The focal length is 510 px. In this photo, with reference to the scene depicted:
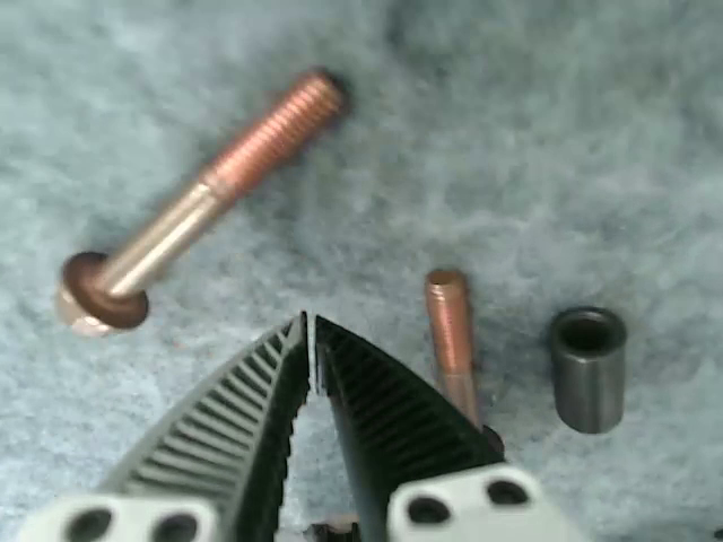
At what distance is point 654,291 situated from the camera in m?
0.133

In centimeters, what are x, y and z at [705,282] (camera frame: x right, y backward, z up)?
(8.9, -13.2, -0.2)

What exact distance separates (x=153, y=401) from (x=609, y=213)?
0.445ft

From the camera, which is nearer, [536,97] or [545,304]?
[536,97]

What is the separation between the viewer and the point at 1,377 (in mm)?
148

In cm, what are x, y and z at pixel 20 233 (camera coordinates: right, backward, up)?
(-8.0, -12.1, 1.0)

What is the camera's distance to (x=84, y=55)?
9.9cm

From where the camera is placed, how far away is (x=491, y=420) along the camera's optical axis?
16.1 centimetres

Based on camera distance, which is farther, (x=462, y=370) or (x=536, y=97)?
(x=462, y=370)

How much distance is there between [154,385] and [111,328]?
0.036 m

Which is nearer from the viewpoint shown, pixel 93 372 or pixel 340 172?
pixel 340 172

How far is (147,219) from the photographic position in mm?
119

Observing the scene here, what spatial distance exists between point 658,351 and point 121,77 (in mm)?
152

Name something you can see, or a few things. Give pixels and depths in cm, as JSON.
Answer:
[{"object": "dark sleeve", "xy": [589, 368], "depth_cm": 13.0}, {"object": "long copper bolt", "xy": [203, 197], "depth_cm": 11.0}]

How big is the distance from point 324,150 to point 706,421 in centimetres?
15.0

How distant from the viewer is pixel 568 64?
3.98 inches

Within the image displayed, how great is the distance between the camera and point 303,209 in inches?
4.64

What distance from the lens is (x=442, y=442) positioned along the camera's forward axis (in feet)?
0.288
